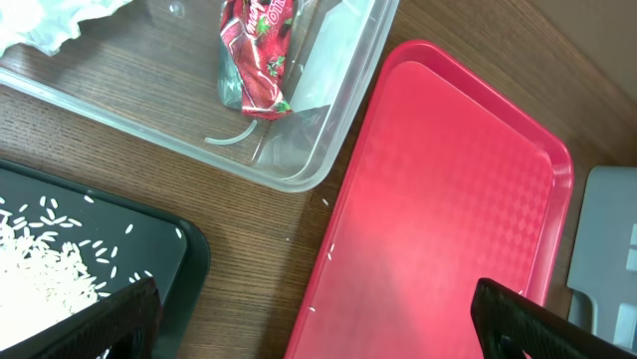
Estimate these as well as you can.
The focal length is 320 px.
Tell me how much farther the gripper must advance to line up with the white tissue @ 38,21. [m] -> 0.099 m
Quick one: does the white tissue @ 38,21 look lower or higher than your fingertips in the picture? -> Higher
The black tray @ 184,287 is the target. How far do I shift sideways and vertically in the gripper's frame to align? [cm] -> 8.8 cm to the left and 8.5 cm down
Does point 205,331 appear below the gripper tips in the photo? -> Yes
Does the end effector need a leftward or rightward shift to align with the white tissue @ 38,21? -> Left
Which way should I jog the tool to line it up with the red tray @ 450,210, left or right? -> Right
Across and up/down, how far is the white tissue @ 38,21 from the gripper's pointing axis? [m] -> 0.133 m to the left and 0.073 m up
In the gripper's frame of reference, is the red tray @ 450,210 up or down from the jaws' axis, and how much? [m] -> 0.094 m down
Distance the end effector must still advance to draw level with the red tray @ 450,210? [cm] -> 20.1 cm
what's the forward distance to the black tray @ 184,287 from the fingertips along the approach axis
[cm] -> 8.9 cm
